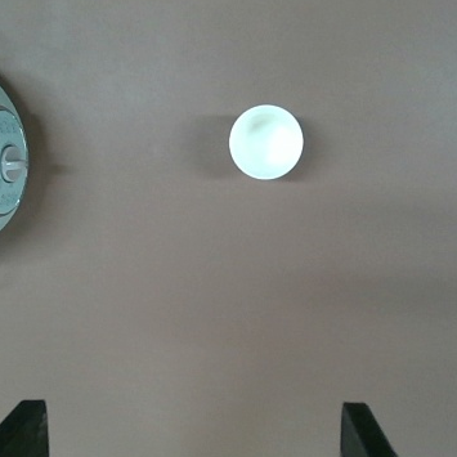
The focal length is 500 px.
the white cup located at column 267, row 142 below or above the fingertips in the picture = above
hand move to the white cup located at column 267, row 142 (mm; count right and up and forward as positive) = [+57, +139, +423]
